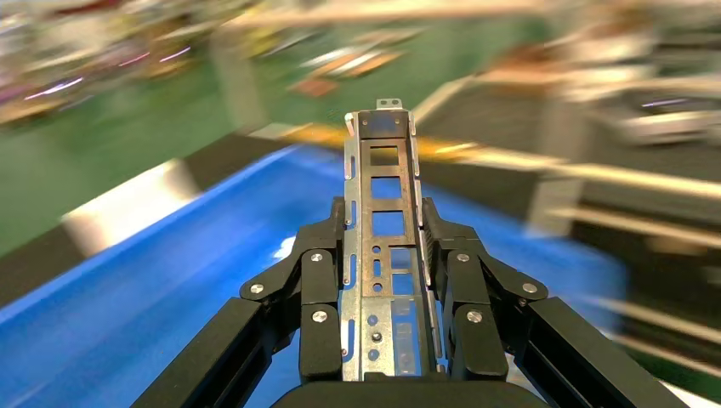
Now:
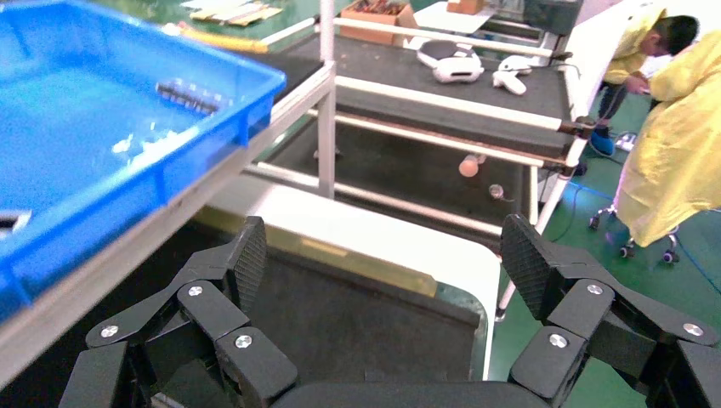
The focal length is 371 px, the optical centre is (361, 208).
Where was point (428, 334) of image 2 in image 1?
out of view
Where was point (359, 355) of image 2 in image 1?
out of view
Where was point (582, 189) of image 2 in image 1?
out of view
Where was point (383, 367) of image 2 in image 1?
out of view
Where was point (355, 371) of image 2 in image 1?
out of view
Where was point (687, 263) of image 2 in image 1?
out of view
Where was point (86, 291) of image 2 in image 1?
out of view
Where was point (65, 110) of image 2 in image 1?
hidden
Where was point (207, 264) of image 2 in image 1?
on the gripper
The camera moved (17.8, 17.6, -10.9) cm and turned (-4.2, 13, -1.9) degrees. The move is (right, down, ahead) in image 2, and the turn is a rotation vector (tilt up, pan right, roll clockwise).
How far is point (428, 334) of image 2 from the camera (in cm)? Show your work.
In image 1: out of view, so can't triangulate
Estimated depth ≈ 52.3 cm
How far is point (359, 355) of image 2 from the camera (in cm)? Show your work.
In image 1: out of view, so can't triangulate
Estimated depth ≈ 49.5 cm
